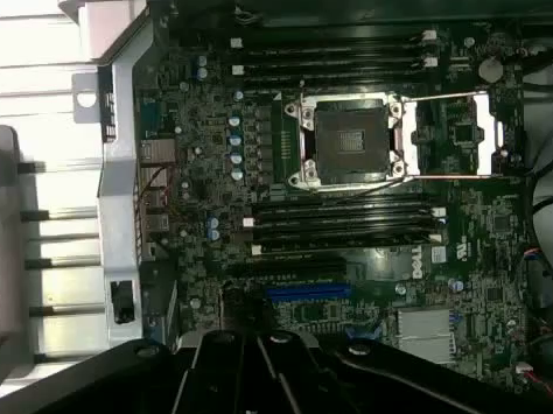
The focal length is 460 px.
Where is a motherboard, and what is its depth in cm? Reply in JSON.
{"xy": [333, 170], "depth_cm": 36.0}
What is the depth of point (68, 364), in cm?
37.9
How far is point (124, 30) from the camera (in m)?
0.209
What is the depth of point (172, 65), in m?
0.356
